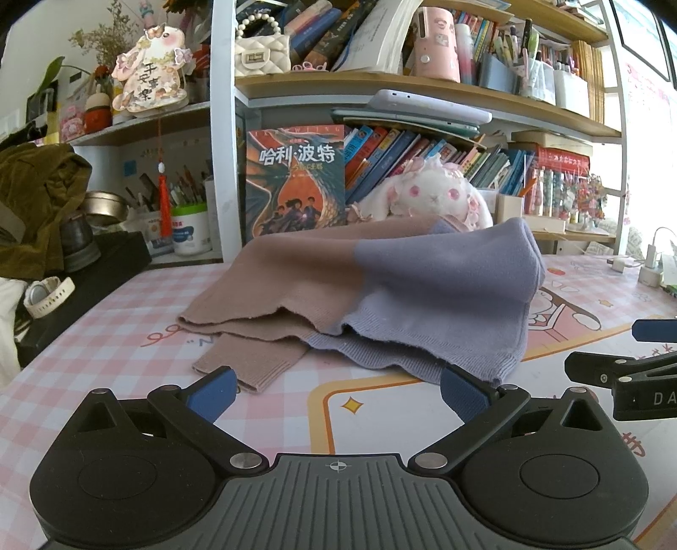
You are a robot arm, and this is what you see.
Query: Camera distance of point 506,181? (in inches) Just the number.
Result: 23.6
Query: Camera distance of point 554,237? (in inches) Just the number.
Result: 22.6
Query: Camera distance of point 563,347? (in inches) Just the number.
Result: 9.9
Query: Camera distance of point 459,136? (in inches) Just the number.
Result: 20.1
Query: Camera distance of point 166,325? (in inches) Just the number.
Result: 12.5
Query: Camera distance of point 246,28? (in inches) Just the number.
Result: 16.4
